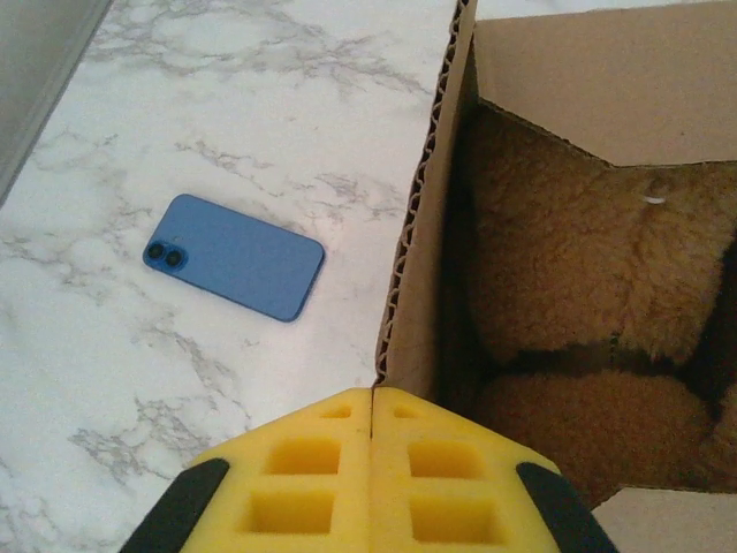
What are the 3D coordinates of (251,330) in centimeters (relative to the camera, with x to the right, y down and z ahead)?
(-9.2, 4.4, 35.9)

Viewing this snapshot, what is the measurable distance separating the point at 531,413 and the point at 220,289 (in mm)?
257

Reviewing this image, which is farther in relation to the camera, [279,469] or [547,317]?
[547,317]

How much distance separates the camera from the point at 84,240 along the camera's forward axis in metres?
0.397

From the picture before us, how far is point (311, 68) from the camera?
433 millimetres

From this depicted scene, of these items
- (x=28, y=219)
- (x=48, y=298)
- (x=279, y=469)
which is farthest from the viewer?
(x=28, y=219)

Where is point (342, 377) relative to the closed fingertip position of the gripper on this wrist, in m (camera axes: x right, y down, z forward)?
(-0.019, 0.048, 0.247)

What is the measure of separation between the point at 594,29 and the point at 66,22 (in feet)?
1.888

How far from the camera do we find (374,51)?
0.434 meters

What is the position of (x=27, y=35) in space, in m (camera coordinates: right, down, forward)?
(-0.357, -0.251, 0.470)

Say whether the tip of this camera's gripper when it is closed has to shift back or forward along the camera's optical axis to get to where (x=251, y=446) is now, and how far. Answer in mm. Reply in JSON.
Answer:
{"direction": "back", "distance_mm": 27}

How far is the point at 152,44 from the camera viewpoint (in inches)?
18.13

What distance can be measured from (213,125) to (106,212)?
12.6cm

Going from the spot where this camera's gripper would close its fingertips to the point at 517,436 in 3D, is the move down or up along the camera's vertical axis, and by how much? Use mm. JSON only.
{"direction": "down", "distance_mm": 43}

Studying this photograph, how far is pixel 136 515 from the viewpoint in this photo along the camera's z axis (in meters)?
0.324

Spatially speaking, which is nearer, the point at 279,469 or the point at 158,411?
the point at 279,469

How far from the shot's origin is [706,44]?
0.498 ft

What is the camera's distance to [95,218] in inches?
15.86

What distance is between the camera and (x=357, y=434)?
7.1 cm

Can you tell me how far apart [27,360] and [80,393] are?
0.191 ft

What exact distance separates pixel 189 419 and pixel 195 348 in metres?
0.054

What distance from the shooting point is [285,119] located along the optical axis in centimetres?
41.8

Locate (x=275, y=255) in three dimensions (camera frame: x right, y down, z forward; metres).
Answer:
(-0.075, -0.016, 0.370)

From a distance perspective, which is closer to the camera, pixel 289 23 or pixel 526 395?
pixel 526 395

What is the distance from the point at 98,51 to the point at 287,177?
10.37 inches

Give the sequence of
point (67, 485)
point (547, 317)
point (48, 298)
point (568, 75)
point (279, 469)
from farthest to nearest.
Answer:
point (48, 298) > point (67, 485) > point (547, 317) > point (568, 75) > point (279, 469)

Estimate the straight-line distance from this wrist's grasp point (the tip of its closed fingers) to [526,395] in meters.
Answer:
0.136
